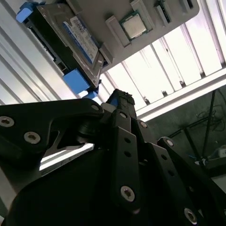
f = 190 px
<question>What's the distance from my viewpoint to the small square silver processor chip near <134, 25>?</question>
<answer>30.8 cm</answer>
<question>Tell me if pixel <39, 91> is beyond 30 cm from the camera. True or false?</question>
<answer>true</answer>
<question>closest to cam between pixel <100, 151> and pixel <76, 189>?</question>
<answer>pixel <76, 189></answer>
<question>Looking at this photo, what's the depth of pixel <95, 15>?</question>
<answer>30.7 cm</answer>
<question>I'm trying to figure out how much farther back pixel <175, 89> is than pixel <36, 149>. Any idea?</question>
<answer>31.7 cm</answer>
